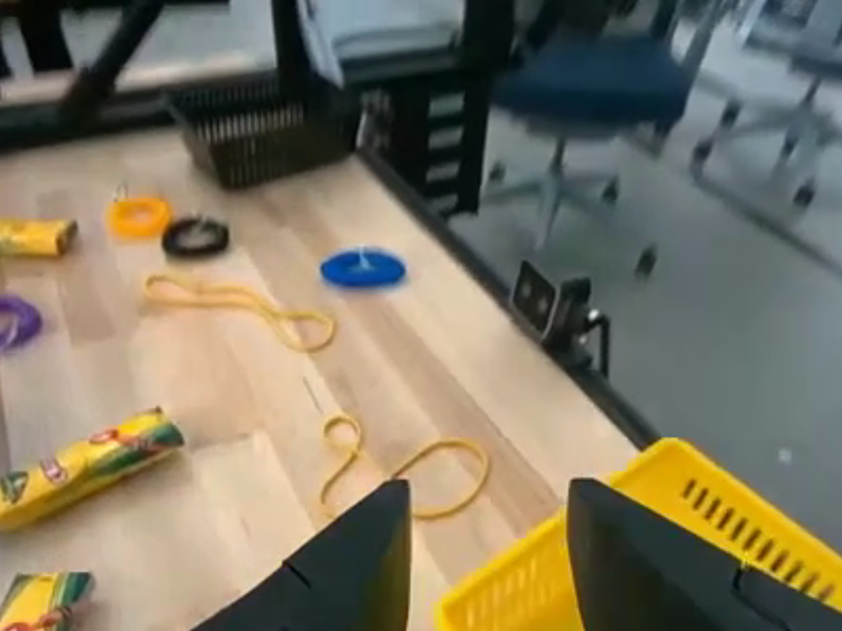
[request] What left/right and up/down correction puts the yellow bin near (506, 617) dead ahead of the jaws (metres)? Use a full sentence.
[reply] The lateral and vertical move bringing the gripper in line with the yellow bin near (506, 617) is 0.022 metres to the right and 0.139 metres down.
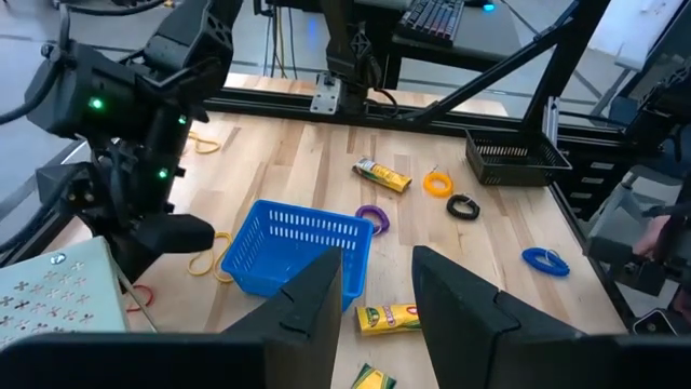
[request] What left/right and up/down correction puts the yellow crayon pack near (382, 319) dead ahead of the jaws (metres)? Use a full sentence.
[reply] The lateral and vertical move bringing the gripper in line with the yellow crayon pack near (382, 319) is 0.026 metres to the right and 0.197 metres down.
